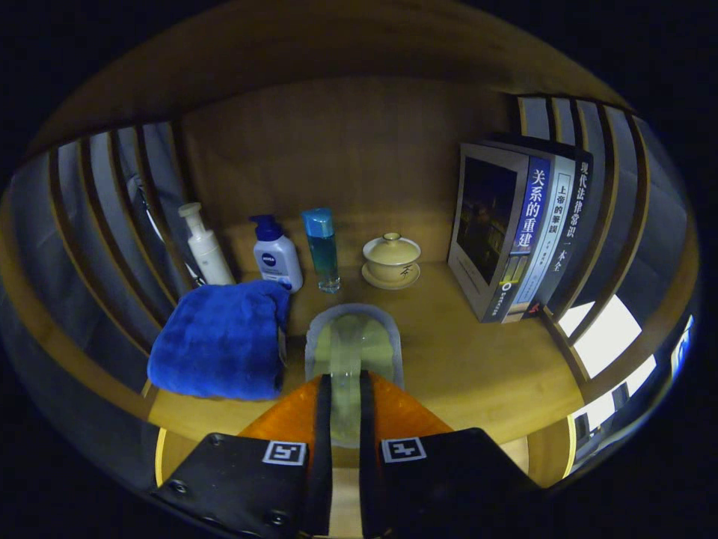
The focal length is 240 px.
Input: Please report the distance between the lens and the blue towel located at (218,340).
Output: ~9.1 in
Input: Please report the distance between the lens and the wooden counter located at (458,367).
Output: ~10.0 in
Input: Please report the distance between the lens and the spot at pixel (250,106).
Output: ~10.4 in
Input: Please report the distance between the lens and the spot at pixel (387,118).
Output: ~11.6 in
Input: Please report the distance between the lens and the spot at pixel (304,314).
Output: ~13.8 in
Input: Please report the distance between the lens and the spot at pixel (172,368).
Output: ~7.4 in
